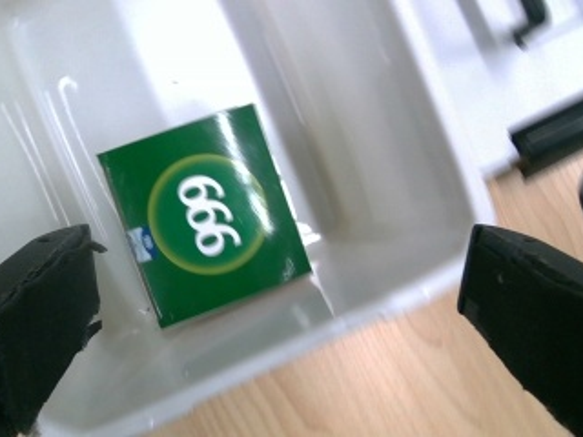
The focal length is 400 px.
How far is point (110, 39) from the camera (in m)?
0.248
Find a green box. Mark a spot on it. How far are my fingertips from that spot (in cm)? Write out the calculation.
Where the fingertips would meet: at (276, 248), depth ≈ 11.2 cm
Green box: at (194, 179), depth ≈ 19.8 cm
Ahead = object depth - fingertip depth = 19.8 - 11.2 = 8.6 cm
Right of the fingertips ≈ -3.4 cm
Down from the fingertips ≈ -2.8 cm
Distance = √(ahead² + right² + down²) = √(8.6² + (-3.4)² + (-2.8)²) = 9.7 cm
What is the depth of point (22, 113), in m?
0.238
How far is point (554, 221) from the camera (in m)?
0.278
